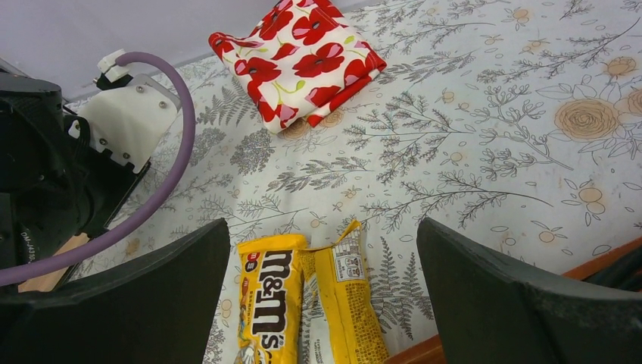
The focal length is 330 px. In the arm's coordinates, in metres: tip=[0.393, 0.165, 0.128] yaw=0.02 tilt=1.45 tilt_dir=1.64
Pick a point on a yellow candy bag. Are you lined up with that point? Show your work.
Yellow candy bag: pixel (270, 259)
Where the gripper would land if lowered straight down: (387, 290)
Offset right in the image ≈ -0.091 m
Offset up in the image ≈ 0.030 m
Image right, in the arm's axes = (cos(yaw), sin(yaw)) = (cos(0.02), sin(0.02)) = (1.000, 0.020)
Image up, in the arm's axes = (-sin(yaw), cos(yaw)) = (-0.020, 1.000)
Move = offset right * image right + offset up * image up = -0.091 * (1.000, 0.020) + 0.030 * (-0.020, 1.000) = (-0.092, 0.028) m
Target = tip + move = (0.393, 0.165) + (-0.092, 0.028) = (0.301, 0.193) m
Length of the move = sqrt((-0.092)^2 + 0.028^2) = 0.096 m
Lined up (within 0.02 m)? 0.096 >= 0.02, so no
